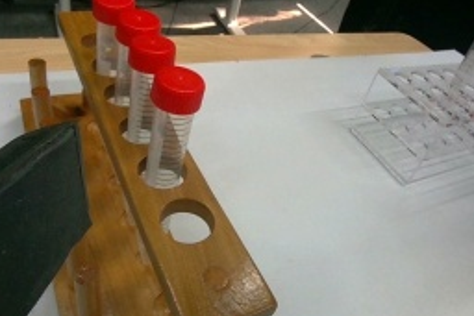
The glossy red ribbed cap @ 152,48 needs to end up where the wooden tube rack @ 186,292 is; how far left/right, up/down and forward/back should it go by the camera's axes? Roughly is fine.
right: 2 centimetres, then down: 9 centimetres, then back: 3 centimetres
Suppose the fingers open to 0.8 centimetres. Is the glossy red ribbed cap @ 152,48 too wide to slip between them?
yes
